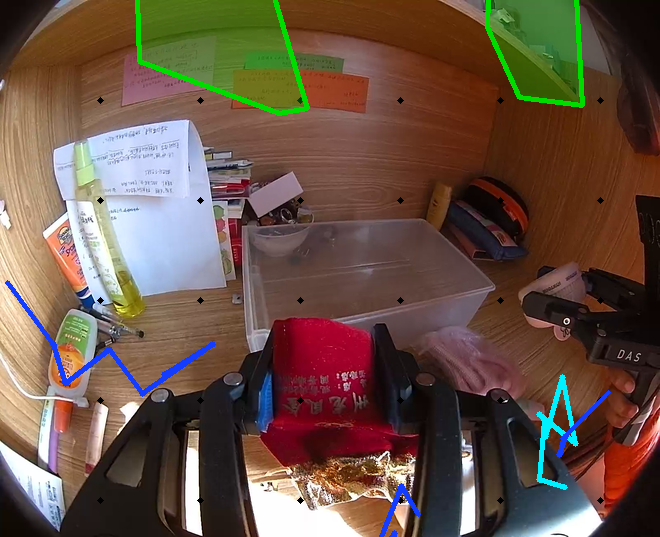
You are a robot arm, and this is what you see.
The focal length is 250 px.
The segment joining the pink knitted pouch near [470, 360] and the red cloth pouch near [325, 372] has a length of 178 millimeters.
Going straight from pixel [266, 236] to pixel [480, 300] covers 264 millimeters.
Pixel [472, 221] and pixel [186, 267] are 474 millimeters apart.
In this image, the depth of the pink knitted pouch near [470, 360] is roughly 196 millimeters.
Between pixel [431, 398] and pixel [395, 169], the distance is 441 millimeters.
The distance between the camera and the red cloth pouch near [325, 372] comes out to 85 millimeters.
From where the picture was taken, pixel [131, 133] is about 148 millimeters away.
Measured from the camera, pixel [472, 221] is 417 millimeters away.
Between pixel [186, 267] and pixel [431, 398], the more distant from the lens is pixel [186, 267].
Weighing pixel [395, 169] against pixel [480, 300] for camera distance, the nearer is pixel [480, 300].
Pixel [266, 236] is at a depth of 303 millimeters.
